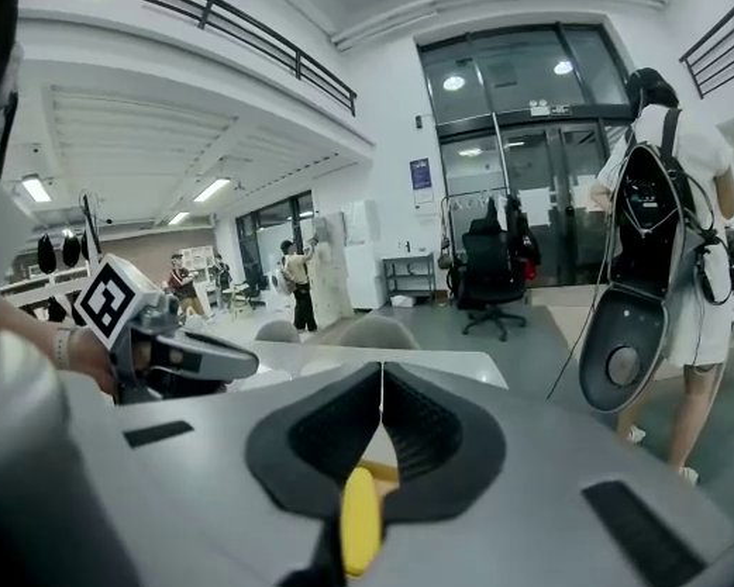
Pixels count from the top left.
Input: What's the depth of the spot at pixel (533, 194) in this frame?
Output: 235.1 centimetres
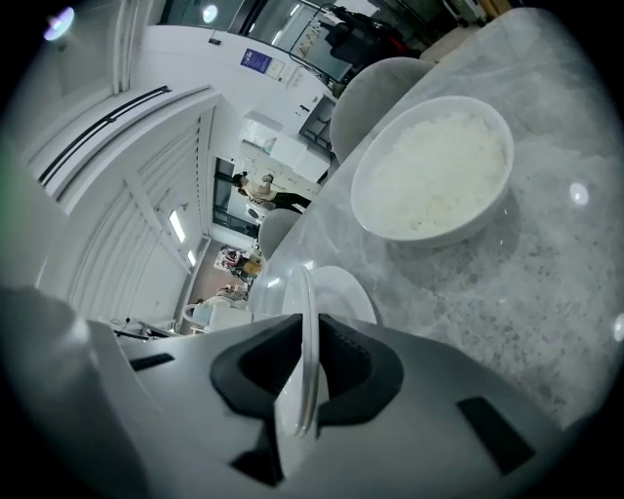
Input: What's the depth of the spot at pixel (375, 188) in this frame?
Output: 9.7 centimetres
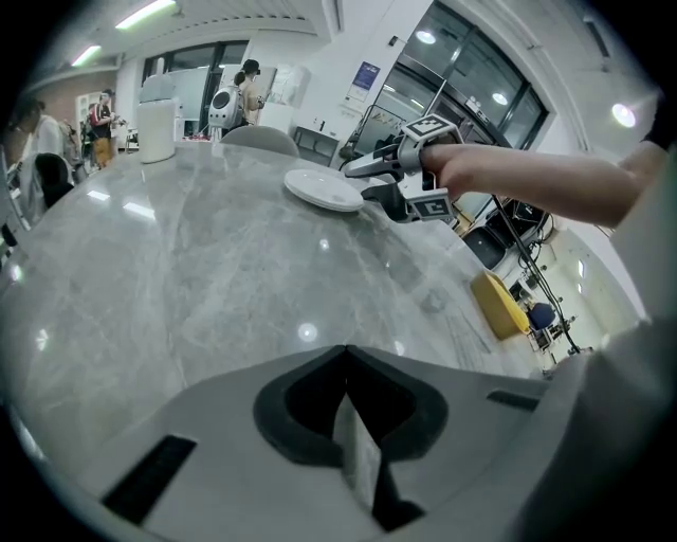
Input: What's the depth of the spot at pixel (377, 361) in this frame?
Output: 8.0 centimetres
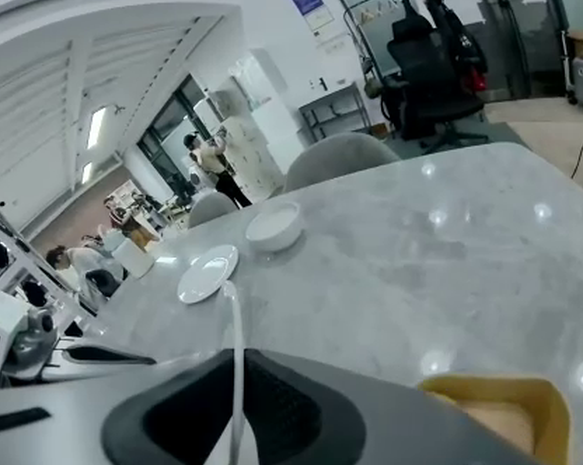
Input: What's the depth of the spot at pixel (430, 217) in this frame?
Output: 27.4 centimetres
